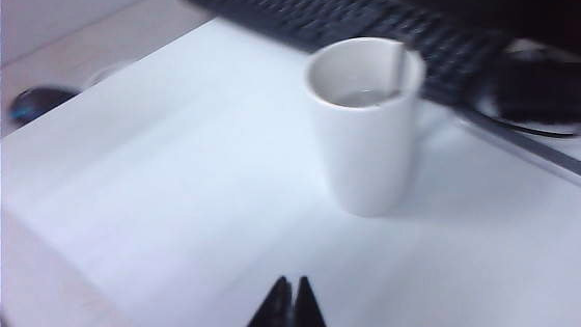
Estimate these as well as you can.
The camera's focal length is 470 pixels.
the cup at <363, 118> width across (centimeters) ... 7.0
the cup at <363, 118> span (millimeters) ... 138
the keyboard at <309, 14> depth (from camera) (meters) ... 0.587
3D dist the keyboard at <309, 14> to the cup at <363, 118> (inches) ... 12.3
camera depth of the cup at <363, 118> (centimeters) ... 30.5
